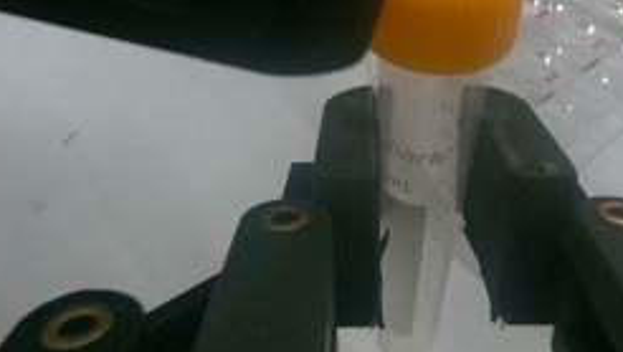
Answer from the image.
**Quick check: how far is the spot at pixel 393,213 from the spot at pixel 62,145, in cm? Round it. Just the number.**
23

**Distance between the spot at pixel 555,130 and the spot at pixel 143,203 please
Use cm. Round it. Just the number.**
18

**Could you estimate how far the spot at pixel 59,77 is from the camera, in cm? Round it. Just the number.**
31

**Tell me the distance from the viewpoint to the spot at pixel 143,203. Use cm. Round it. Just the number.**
25

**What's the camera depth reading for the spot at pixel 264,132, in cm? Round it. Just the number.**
27

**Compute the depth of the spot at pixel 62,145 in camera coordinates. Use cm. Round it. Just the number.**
28

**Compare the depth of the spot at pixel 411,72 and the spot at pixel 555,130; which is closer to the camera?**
spot at pixel 411,72

